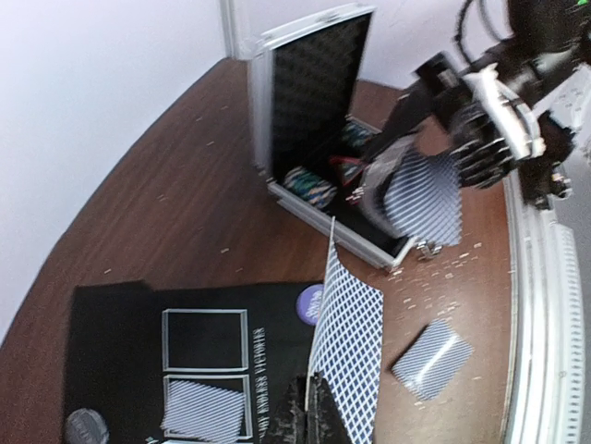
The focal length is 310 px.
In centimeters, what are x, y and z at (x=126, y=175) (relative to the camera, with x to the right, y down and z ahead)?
(-31.3, -9.8, 47.9)

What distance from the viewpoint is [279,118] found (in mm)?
376

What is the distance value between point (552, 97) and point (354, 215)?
1.344ft

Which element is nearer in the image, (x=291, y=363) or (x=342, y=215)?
(x=291, y=363)

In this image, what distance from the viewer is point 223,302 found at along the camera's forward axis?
0.35 m

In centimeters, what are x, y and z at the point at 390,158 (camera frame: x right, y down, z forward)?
(5.2, -4.4, 18.0)

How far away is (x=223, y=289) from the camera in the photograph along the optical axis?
0.36m

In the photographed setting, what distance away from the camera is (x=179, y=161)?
1.623ft

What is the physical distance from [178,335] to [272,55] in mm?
318

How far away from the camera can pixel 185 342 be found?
0.33 meters

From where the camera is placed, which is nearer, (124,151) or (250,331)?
(250,331)

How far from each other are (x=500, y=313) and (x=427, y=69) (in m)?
0.34

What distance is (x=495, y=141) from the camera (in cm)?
11.8

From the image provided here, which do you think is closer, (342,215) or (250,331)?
(250,331)

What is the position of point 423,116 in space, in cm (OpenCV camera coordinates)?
(8.1, -7.8, 19.1)

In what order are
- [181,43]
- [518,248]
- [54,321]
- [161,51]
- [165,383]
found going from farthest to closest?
1. [181,43]
2. [161,51]
3. [518,248]
4. [54,321]
5. [165,383]

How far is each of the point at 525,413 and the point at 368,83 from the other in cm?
69.3

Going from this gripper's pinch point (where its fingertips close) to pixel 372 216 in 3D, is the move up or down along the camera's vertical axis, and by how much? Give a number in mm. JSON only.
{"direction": "up", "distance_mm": 61}

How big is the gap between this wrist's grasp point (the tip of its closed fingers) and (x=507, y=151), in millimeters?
130

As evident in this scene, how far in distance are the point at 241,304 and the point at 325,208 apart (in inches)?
6.87

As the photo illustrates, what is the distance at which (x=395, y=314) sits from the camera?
1.186 feet

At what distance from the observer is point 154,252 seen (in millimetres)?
399

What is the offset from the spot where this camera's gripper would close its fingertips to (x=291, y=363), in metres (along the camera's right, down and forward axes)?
(-0.015, 0.094, 0.229)

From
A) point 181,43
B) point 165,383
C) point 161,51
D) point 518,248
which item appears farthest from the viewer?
point 181,43

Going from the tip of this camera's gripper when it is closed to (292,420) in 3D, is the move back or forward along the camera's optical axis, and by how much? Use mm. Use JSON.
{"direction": "back", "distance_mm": 27}

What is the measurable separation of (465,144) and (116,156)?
56.8 centimetres

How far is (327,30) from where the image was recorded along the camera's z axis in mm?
314
